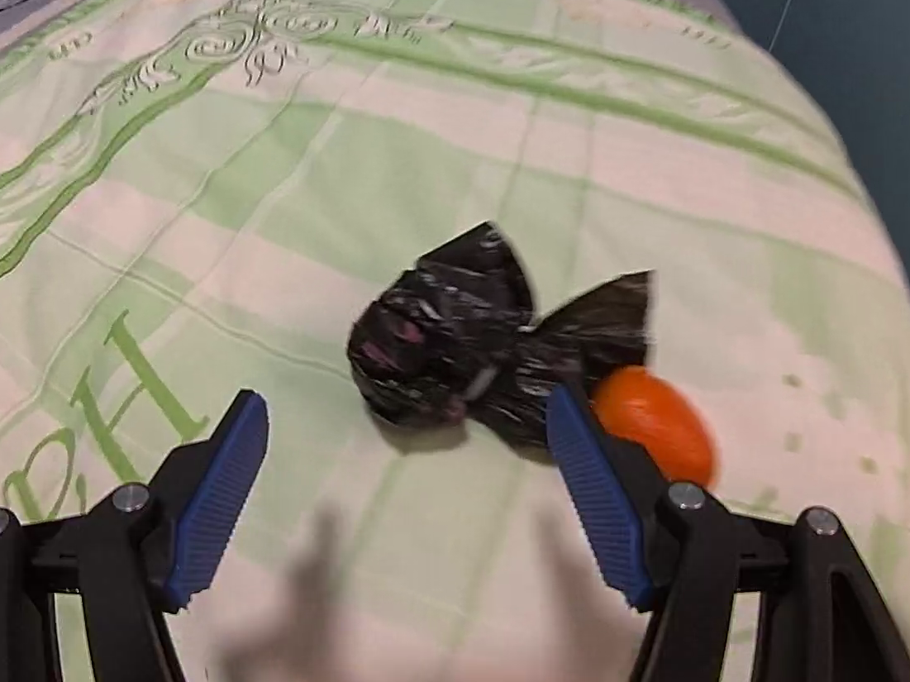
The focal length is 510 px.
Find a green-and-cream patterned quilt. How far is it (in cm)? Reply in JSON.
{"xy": [156, 210], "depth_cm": 26.8}
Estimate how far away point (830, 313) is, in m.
0.22
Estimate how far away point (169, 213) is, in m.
0.27
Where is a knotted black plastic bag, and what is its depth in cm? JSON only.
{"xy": [450, 345], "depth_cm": 17.1}
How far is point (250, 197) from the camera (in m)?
0.28
